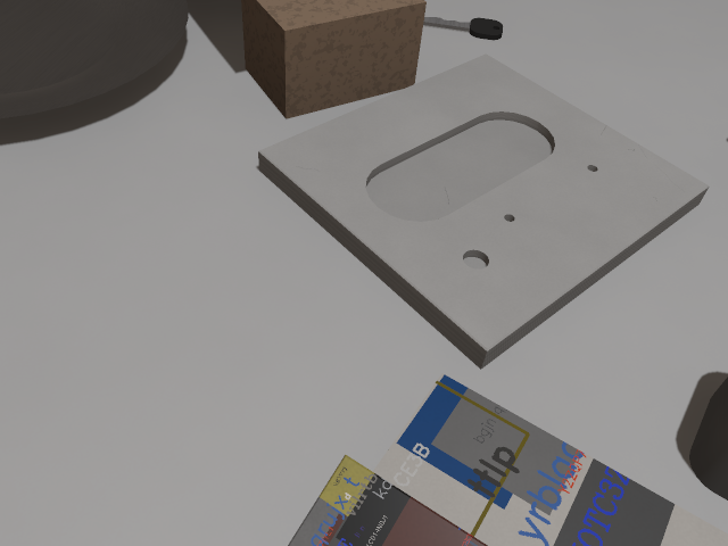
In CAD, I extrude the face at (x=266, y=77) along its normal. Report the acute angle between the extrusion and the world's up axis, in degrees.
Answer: 90
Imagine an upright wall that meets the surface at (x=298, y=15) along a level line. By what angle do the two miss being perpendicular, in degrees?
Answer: 0
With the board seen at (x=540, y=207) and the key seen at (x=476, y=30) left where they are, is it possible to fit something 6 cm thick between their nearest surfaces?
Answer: no
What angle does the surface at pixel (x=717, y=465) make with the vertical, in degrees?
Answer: 0
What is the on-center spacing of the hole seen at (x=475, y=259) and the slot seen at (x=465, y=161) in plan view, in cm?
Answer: 6
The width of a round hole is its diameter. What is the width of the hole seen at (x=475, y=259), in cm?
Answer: 1
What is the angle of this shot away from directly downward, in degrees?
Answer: 43
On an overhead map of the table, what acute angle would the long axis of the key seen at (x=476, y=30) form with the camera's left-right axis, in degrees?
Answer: 9
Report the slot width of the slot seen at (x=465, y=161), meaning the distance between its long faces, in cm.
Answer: 4
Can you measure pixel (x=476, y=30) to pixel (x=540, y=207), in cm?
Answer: 16
